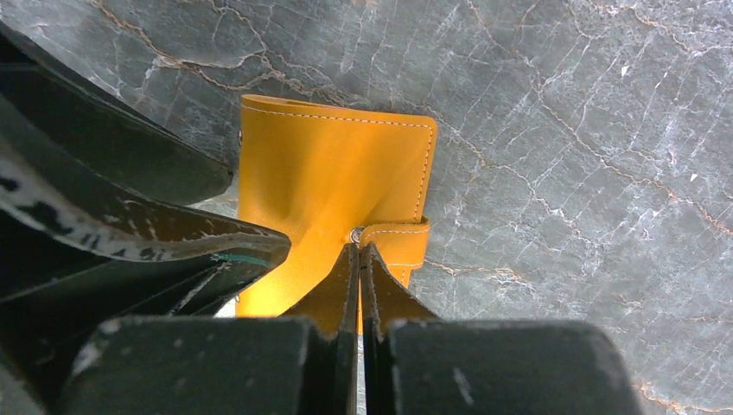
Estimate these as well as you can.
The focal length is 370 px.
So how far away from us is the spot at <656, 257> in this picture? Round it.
20 centimetres.
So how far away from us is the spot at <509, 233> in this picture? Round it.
18 centimetres.
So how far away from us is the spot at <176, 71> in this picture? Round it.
14 centimetres.
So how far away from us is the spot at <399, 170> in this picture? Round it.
15 centimetres.
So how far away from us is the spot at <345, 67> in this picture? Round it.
15 centimetres.
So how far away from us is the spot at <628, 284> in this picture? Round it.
21 centimetres.
